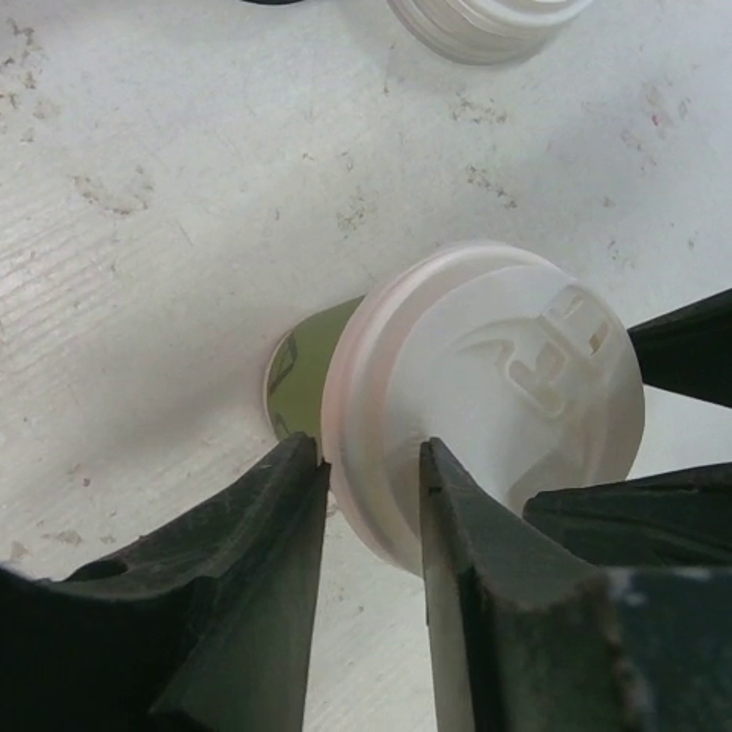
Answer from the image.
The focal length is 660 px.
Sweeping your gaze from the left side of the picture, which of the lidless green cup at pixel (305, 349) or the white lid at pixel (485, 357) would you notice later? the white lid
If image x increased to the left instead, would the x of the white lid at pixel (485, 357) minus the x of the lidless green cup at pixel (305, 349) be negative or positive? negative
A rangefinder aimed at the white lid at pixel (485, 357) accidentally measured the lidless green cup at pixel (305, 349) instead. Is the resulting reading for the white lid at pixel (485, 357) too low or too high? too high
